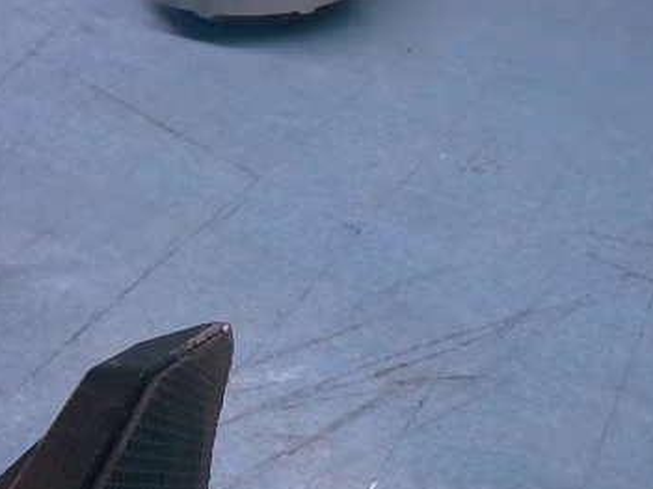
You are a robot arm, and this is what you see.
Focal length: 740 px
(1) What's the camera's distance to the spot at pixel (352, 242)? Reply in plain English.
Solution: 7.4 inches.
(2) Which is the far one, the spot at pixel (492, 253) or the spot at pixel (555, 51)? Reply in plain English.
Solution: The spot at pixel (555, 51) lies farther out.
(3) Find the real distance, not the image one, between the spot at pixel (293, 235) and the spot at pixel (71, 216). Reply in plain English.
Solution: I get 2.3 inches.
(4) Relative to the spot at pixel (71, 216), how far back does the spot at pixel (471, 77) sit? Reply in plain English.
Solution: I'd say 2.0 inches.
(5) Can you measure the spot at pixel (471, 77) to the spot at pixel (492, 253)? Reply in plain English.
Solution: Straight line: 3.6 inches.
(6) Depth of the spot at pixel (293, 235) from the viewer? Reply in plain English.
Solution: Somewhere near 7.5 inches.
